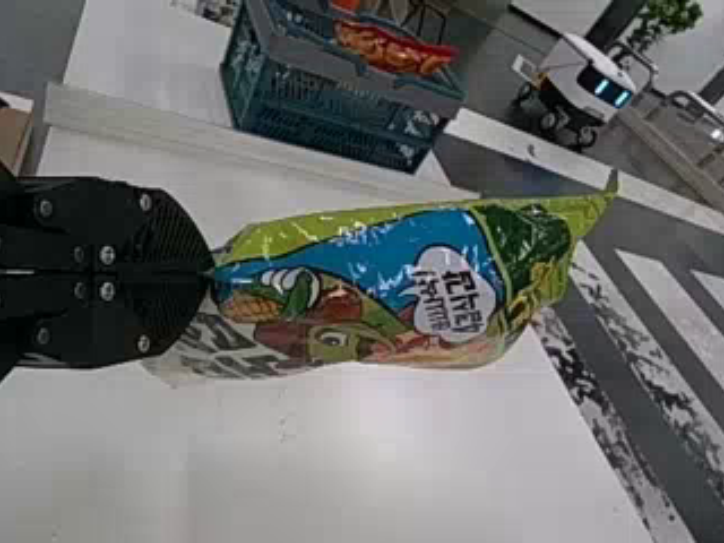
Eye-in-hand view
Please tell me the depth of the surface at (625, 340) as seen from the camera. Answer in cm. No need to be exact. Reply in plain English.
The surface at (625, 340) appears at a camera distance of 245 centimetres.
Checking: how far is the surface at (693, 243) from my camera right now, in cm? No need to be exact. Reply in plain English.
The surface at (693, 243) has a depth from the camera of 429 centimetres.
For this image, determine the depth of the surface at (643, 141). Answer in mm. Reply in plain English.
The surface at (643, 141) sits 6498 millimetres from the camera.
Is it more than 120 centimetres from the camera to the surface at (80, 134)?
No.
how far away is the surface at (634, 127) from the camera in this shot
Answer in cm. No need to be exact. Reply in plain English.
Relative to the camera, the surface at (634, 127) sits at a depth of 660 centimetres.
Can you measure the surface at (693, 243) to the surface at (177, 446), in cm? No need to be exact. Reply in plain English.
The distance separating the surface at (693, 243) and the surface at (177, 446) is roughly 498 centimetres.
